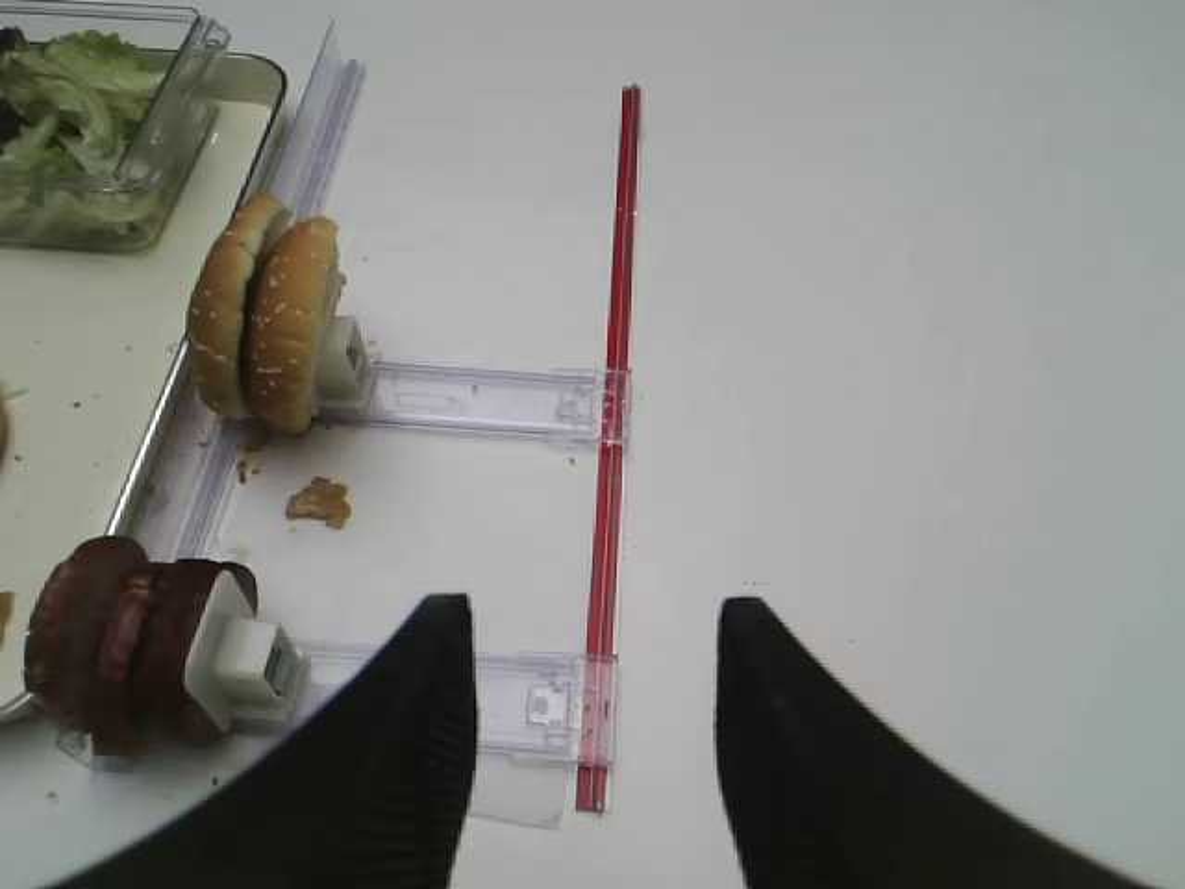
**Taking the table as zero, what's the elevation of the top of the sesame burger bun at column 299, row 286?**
8.8 cm

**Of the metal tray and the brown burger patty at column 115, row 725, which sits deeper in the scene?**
The metal tray

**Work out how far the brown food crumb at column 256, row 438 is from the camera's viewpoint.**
39.0 cm

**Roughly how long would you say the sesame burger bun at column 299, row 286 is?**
8.1 cm

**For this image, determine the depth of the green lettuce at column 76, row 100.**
44.7 cm

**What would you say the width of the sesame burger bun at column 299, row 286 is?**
2.7 cm

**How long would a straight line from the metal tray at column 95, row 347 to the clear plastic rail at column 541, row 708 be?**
26.1 cm

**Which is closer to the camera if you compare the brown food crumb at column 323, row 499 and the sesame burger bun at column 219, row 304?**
The sesame burger bun

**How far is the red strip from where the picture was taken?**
35.9 cm

